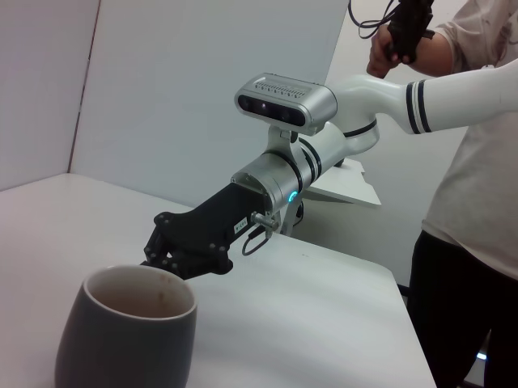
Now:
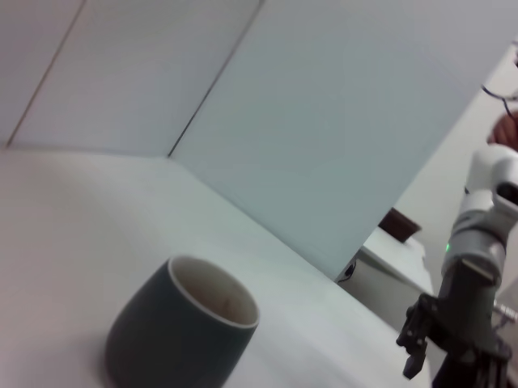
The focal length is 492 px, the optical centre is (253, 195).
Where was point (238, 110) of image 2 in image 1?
[119, 98]
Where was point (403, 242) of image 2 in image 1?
[339, 165]
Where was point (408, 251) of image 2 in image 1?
[346, 171]
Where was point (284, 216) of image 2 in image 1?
[208, 188]
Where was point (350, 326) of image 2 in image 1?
[306, 272]
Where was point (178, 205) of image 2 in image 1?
[90, 220]
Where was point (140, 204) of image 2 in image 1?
[44, 237]
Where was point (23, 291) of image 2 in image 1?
out of view
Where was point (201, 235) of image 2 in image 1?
[123, 243]
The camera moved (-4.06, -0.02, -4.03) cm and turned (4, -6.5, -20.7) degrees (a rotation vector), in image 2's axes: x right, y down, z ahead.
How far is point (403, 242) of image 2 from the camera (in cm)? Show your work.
In image 1: (339, 165)
Lens distortion: small
With the camera's turn undone = (339, 165) rotated by (-4, 6.5, 20.7) degrees = (396, 242)
Disparity in x = 396 - 403 = -7 px, too small to triangulate
Estimated depth ≈ 221.3 cm
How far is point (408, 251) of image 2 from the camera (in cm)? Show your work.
In image 1: (346, 171)
Lens distortion: small
With the camera's turn undone = (346, 171) rotated by (-4, 6.5, 20.7) degrees = (401, 250)
Disparity in x = 401 - 408 = -7 px, too small to triangulate
Estimated depth ≈ 207.2 cm
